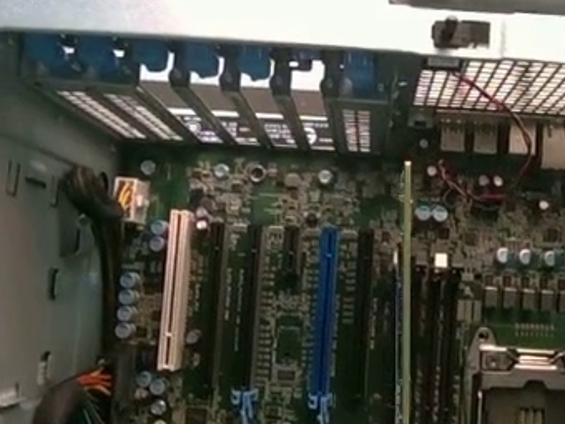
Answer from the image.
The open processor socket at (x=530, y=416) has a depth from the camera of 33.6 cm.
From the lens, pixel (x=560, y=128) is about 32.6 cm away.
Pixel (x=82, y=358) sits 35.4 cm from the camera.
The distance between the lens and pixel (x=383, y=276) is 35.8 cm.
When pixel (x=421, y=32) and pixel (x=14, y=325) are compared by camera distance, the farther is pixel (x=14, y=325).
